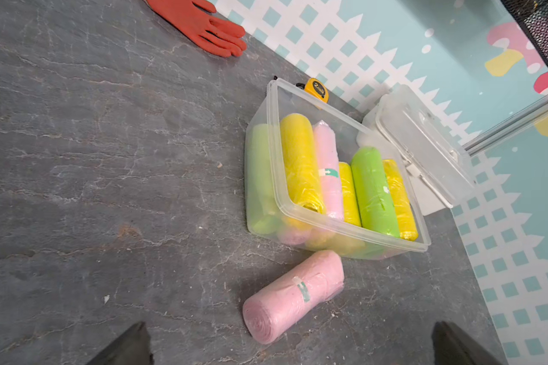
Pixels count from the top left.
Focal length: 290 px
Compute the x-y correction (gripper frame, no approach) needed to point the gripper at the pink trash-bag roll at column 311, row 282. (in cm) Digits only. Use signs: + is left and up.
[-2.6, -15.3]
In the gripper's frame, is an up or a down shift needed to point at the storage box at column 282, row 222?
down
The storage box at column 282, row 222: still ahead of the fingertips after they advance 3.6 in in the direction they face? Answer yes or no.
yes
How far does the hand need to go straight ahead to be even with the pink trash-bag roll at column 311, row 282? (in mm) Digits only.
176
